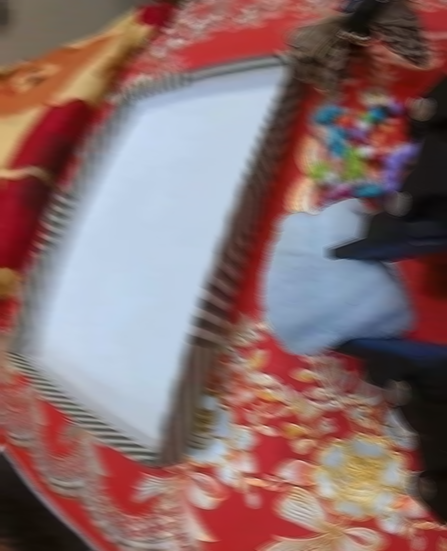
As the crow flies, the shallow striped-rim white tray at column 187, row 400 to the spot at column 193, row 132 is 24 centimetres.
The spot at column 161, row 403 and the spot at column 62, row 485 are 17 centimetres apart.
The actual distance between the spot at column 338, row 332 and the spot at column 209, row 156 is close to 21 centimetres.
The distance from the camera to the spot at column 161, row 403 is 20 centimetres.
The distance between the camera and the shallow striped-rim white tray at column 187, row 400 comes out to 17 centimetres.
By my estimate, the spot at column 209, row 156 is 26 centimetres from the camera.
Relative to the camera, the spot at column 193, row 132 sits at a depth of 29 centimetres.
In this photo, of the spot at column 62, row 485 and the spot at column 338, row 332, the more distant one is the spot at column 62, row 485.
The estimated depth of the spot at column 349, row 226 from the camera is 12 centimetres.
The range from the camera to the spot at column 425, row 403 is 6 centimetres.
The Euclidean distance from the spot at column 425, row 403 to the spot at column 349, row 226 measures 8 centimetres.
